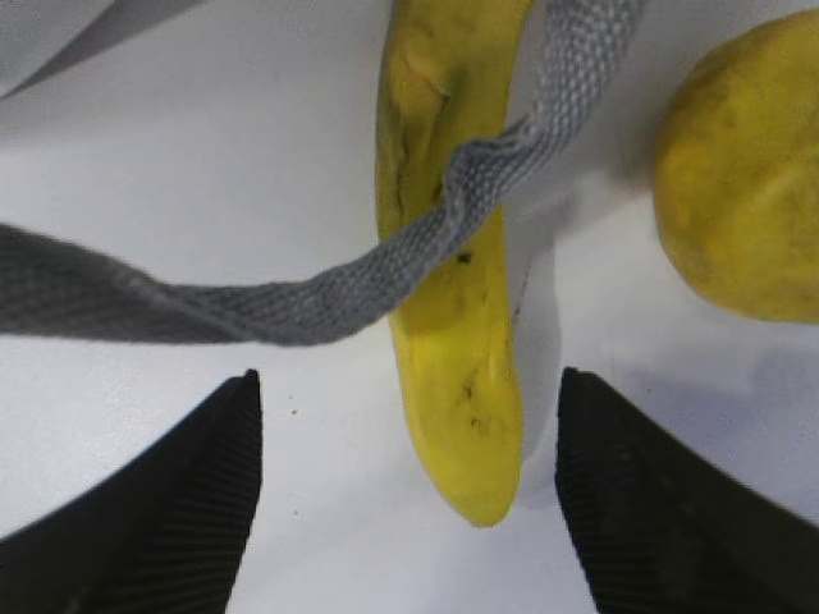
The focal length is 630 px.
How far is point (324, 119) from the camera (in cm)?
19.4
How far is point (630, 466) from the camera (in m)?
0.087
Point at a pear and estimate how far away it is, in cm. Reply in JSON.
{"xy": [749, 181], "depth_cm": 14.0}
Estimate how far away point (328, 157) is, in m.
0.195
